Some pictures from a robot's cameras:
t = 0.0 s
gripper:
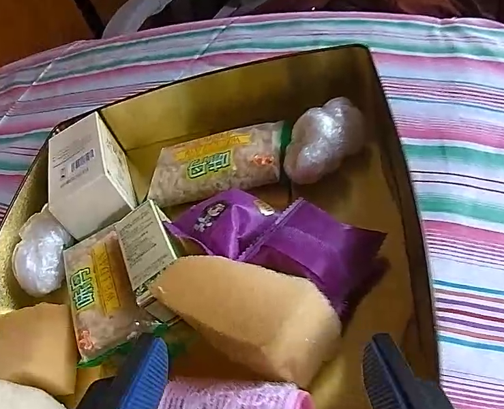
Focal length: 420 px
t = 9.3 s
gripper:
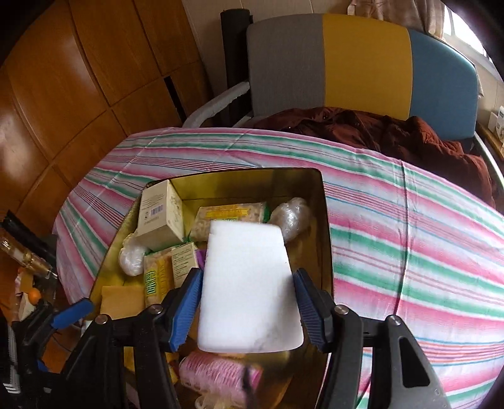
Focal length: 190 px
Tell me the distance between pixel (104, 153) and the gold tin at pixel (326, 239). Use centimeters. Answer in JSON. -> {"answer_cm": 101.1}
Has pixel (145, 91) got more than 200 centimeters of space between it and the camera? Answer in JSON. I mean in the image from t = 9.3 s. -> {"answer": false}
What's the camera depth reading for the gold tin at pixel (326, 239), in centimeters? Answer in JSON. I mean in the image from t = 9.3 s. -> {"answer_cm": 17.3}
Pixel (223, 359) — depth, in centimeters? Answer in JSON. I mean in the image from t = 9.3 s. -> {"answer_cm": 13.6}
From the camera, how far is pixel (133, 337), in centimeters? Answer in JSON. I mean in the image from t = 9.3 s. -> {"answer_cm": 5.4}
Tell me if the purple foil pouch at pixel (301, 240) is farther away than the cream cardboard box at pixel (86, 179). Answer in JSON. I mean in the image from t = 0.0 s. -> {"answer": false}
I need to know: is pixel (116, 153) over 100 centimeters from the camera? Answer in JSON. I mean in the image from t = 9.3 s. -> {"answer": false}
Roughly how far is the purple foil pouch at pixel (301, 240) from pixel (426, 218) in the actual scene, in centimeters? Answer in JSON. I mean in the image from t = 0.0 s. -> {"answer_cm": 8.1}
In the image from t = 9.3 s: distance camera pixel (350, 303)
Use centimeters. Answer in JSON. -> {"answer_cm": 16.9}
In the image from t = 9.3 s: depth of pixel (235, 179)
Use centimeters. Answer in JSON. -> {"answer_cm": 26.5}
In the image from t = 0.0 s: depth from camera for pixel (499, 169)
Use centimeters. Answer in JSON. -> {"answer_cm": 23.7}
